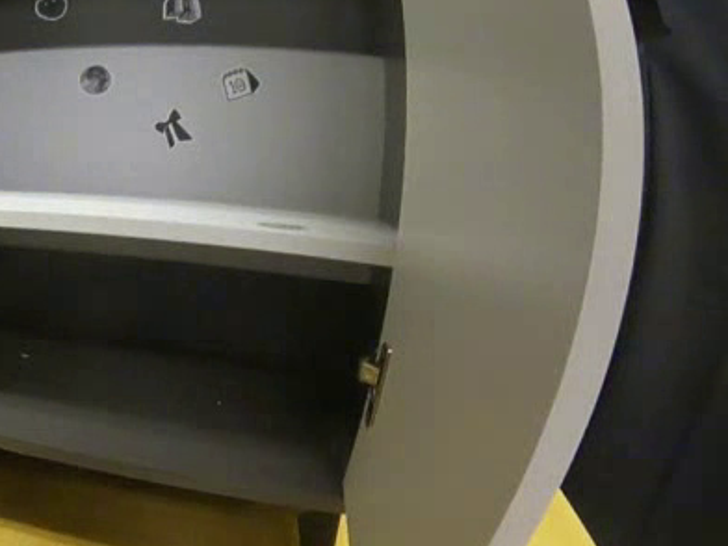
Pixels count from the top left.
the bare grey cabinet at pixel (160, 270) depth (from camera) (cm): 66.8
depth at the point at (103, 353) (cm): 64.1
farther from viewpoint the point at (164, 272) vs the point at (156, 400): point at (164, 272)
Euclidean distance the point at (290, 21) to the bare grey cabinet at pixel (160, 270) (cm): 36.2
point-to-point distance the point at (127, 337)–the point at (129, 86) (cm): 34.4
the point at (127, 337) observed depth (cm): 68.4
